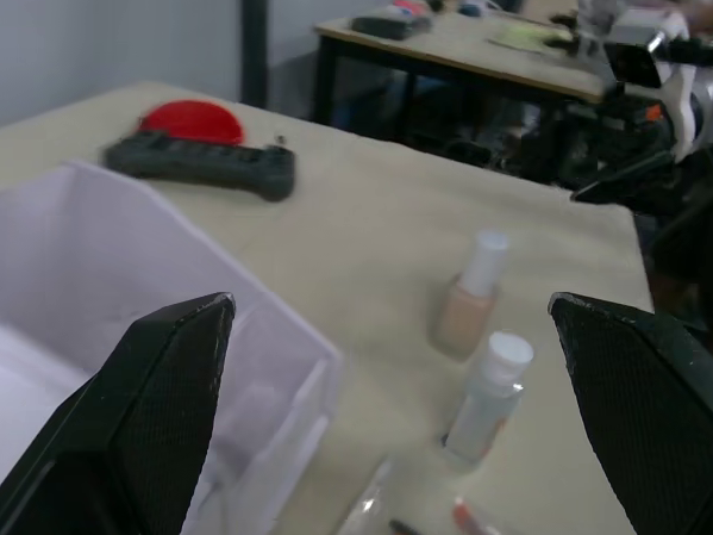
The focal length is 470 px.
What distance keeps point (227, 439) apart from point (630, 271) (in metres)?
0.504

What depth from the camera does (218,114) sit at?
61.1 centimetres

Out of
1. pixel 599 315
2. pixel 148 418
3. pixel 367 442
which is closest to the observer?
pixel 148 418

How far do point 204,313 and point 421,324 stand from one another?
1.053ft

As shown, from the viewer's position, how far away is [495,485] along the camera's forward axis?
0.933 feet

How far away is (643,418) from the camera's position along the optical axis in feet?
0.232

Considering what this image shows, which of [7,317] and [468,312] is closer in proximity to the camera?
[7,317]

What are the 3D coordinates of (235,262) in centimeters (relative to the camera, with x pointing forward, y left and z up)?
(25.7, 6.7, 0.3)

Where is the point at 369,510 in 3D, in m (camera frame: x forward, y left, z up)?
(0.263, -0.007, -0.138)

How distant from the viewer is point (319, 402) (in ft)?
0.915

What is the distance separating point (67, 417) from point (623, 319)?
0.084 meters

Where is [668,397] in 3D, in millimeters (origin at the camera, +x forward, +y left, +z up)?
(66, -44, -18)

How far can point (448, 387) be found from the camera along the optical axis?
342 mm

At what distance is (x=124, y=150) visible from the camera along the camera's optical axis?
0.487 metres

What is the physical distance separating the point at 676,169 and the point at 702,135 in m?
0.029

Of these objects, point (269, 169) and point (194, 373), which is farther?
point (269, 169)

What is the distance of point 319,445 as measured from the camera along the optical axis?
29.1 cm

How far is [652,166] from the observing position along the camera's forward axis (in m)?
0.350

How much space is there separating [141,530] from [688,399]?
0.076 m

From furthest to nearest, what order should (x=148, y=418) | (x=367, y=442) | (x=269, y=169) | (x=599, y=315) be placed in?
(x=269, y=169), (x=367, y=442), (x=599, y=315), (x=148, y=418)

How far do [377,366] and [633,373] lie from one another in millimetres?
283

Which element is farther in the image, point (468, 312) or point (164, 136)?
point (164, 136)

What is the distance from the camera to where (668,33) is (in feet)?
1.060
